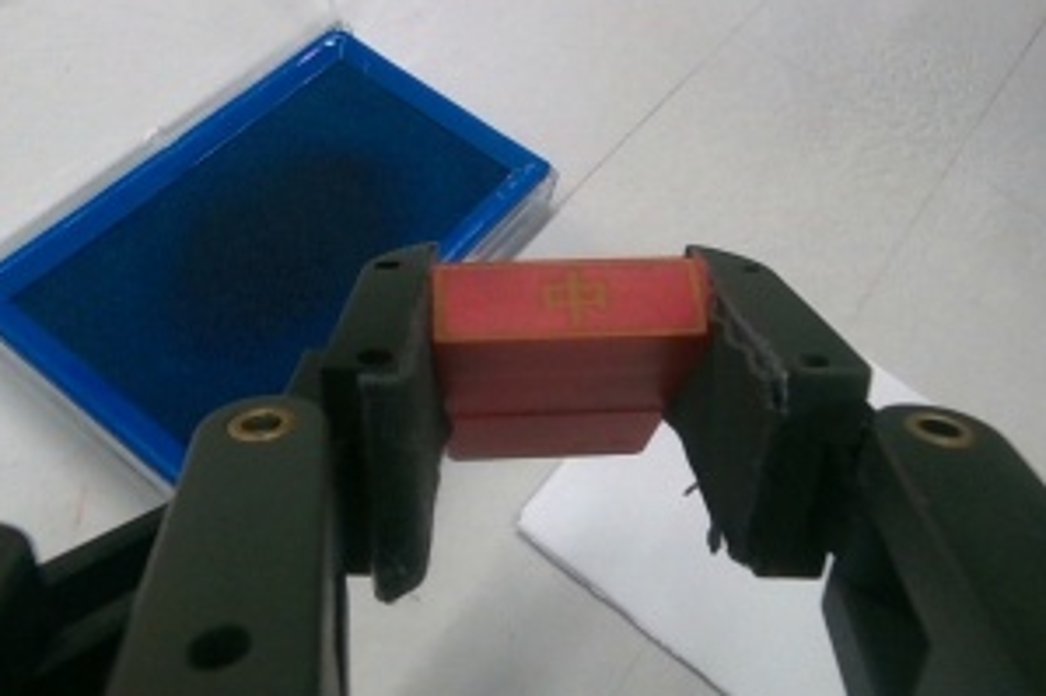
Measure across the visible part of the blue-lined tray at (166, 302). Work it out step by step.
Actual span ≈ 13.1 cm
Edge pixels: (62, 387), (461, 109)
Apparent span = √((461 − 62)² + (387 − 109)²) = 486 px
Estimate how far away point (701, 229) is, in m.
0.24
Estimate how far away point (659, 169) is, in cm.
24.6
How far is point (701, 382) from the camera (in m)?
0.09
